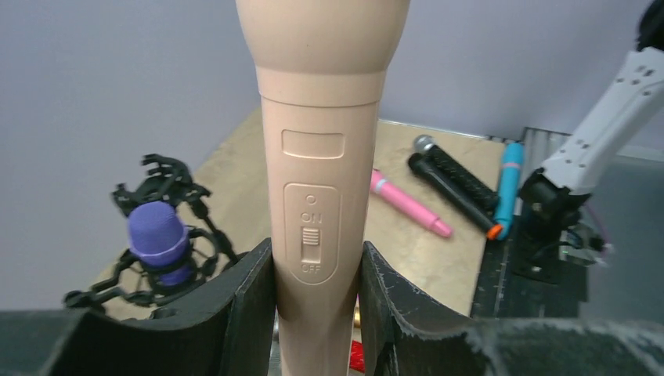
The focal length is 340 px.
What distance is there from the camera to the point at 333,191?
3.88 inches

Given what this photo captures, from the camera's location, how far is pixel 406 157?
2.614ft

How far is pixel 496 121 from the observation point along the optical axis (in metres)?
0.816

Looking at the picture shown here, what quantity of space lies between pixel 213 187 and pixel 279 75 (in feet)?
2.579

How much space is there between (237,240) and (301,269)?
2.054 ft

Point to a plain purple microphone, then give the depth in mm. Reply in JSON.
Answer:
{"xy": [159, 240], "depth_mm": 299}

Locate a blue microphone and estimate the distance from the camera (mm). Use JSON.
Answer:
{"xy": [509, 188], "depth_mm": 679}

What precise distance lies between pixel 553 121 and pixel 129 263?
2.775 ft

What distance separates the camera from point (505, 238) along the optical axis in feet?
2.055

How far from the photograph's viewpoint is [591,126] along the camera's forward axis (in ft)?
1.486

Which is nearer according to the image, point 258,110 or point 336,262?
point 336,262

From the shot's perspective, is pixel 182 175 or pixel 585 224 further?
pixel 585 224

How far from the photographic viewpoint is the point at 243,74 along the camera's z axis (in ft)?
3.113

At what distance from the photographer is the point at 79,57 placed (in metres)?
0.582

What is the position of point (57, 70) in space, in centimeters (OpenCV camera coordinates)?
(-46.6, -19.9, 55.9)

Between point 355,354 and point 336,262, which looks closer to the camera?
point 336,262

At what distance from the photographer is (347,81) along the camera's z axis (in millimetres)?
83

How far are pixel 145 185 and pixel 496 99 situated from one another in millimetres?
741

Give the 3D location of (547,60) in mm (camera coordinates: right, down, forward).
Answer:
(422, -257, 668)
